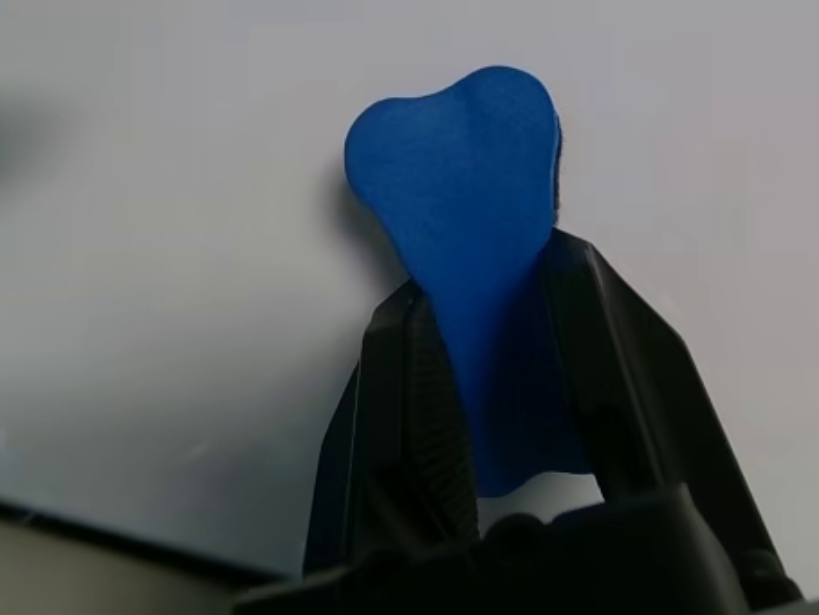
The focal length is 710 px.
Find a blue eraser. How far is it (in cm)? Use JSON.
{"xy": [453, 165], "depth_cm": 13.2}
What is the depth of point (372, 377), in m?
0.11
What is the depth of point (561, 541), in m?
0.06
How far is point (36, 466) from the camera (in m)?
0.17
